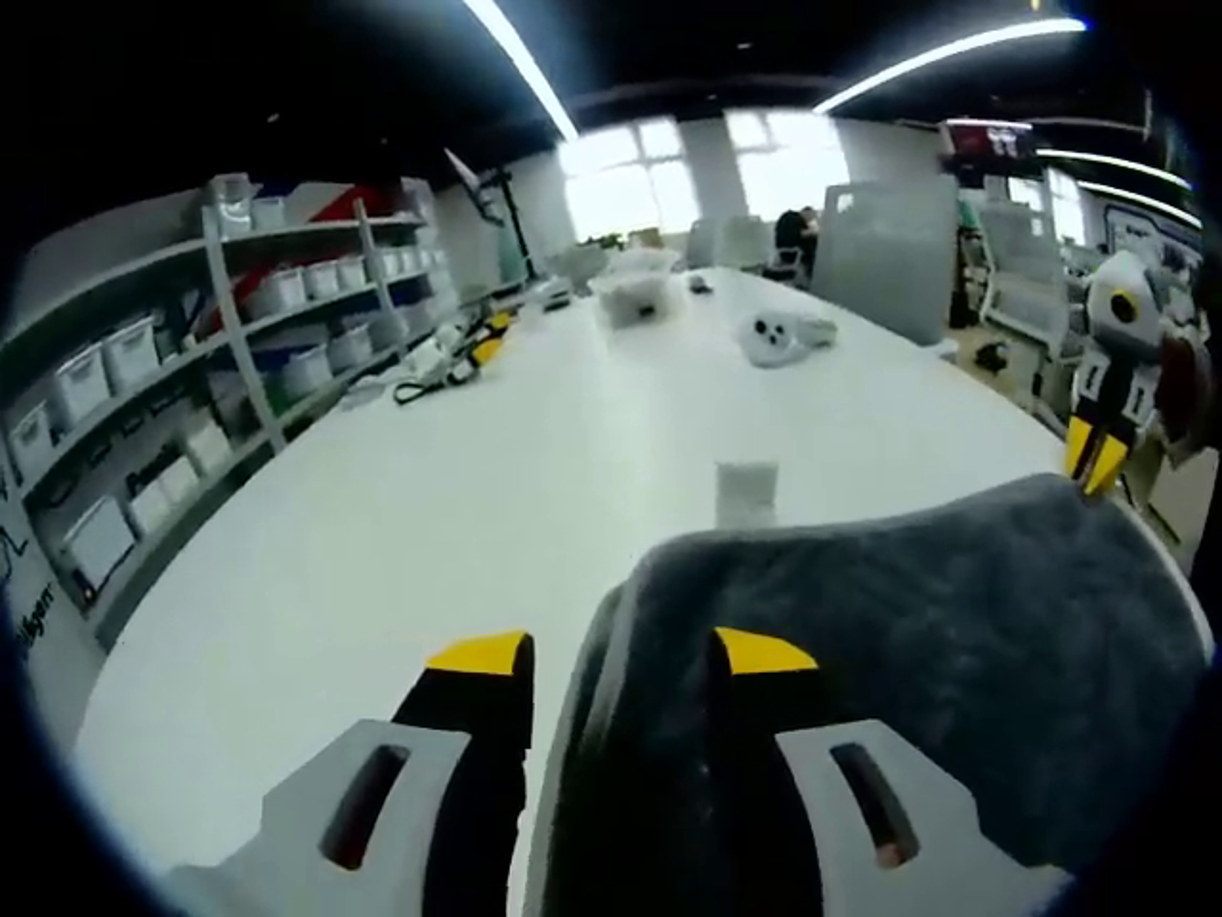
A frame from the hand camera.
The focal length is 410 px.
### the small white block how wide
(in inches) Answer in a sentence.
Measured across, the small white block comes to 1.1 in.

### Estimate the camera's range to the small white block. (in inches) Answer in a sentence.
Relative to the camera, the small white block sits at a depth of 6.9 in.

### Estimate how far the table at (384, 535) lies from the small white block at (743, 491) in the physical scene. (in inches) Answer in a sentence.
The distance separating the small white block and the table is roughly 11.0 in.

